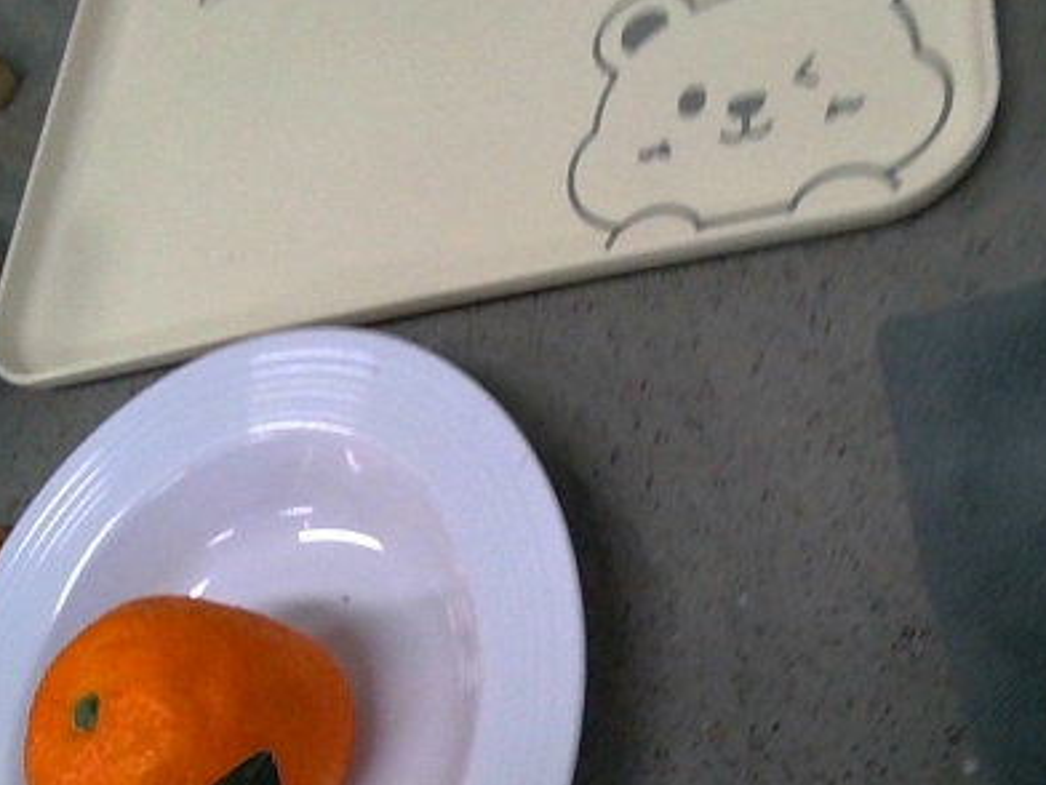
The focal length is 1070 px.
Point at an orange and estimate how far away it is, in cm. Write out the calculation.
Position in the image: (169, 690)
Edge pixels: (28, 736), (353, 717)
Size in the image = sqrt((353 - 28)**2 + (736 - 717)**2) = 326 px
Physical size ~ 7.5 cm
Depth = focal length * physical size / size in the image = 1070 * 7.5 / 326 = 24.6 cm
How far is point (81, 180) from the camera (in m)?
0.44
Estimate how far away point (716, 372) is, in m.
0.29
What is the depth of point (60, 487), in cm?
32.8
